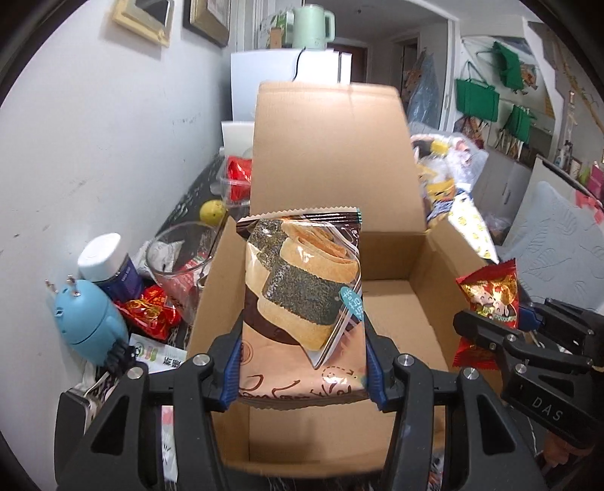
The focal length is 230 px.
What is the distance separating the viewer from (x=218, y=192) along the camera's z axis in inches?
21.86

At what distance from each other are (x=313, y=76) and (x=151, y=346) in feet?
3.371

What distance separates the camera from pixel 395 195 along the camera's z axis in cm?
27.9

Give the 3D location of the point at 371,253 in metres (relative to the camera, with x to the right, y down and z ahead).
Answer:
(0.094, -0.003, 0.296)

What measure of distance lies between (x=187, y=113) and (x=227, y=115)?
0.518 m

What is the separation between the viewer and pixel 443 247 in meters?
0.249

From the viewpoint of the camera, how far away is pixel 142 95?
12.09 inches

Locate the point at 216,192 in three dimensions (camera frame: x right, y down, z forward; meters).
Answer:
(-0.218, -0.162, 0.556)

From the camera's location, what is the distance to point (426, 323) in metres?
0.270

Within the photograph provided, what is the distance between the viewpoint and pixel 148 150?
38.1 cm

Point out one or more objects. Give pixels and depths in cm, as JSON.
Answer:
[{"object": "seaweed-cracker pack", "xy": [302, 302], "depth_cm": 9.7}, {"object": "open cardboard box", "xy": [396, 302], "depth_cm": 29.9}]

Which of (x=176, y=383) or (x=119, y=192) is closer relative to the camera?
(x=176, y=383)

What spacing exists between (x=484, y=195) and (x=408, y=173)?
226.1cm

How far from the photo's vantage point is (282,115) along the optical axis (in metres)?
0.281

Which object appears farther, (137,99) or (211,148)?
(211,148)

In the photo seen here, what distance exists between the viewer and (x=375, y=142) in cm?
28.3

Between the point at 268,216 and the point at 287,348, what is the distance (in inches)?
2.52

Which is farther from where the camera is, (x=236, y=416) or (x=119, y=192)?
(x=119, y=192)
